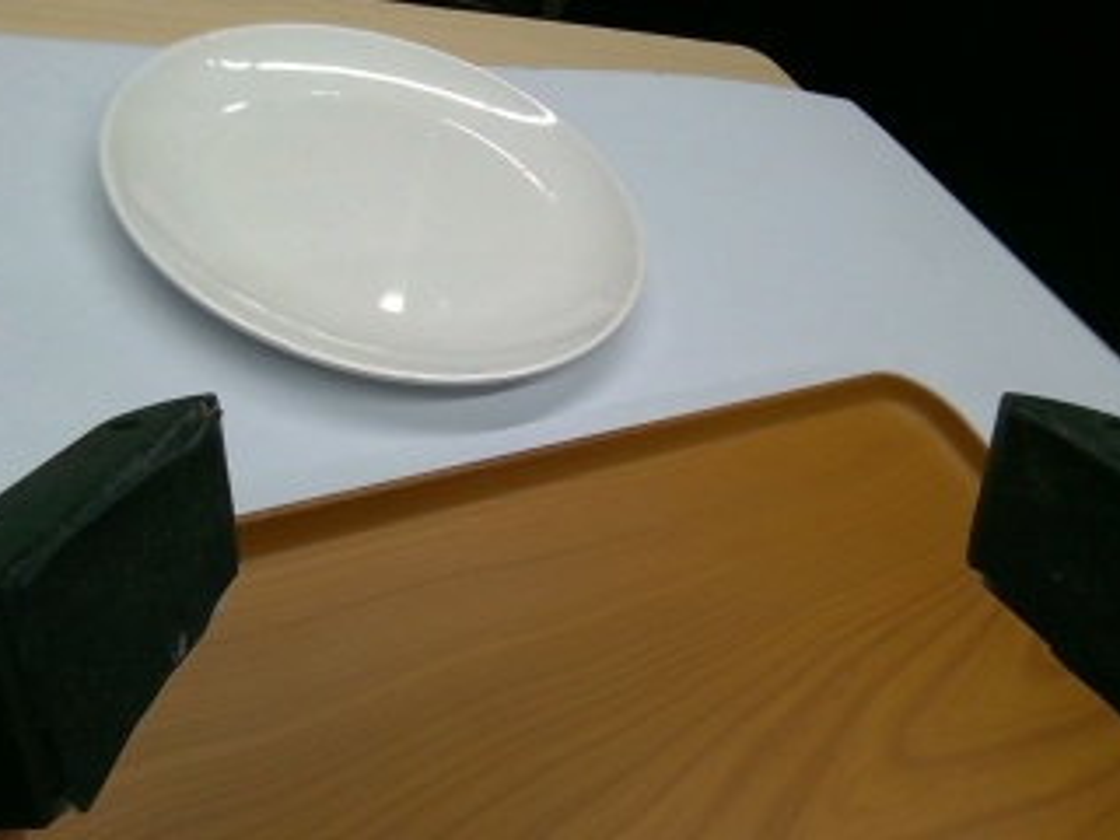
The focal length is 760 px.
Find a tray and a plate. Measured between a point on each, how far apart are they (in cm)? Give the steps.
Tray: at (649, 631), depth ≈ 22.0 cm
Plate: at (369, 194), depth ≈ 29.4 cm
Difference in the image plane ≈ 17.9 cm
Depth difference = 29.4 - 22.0 = 7.4 cm
Straight-line distance = √(difference in the image plane² + depth difference²) = √(17.9² + 7.4²) = 19.4 cm
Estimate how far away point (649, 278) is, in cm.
32.7
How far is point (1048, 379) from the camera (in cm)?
39.7
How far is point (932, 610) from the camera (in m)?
0.27
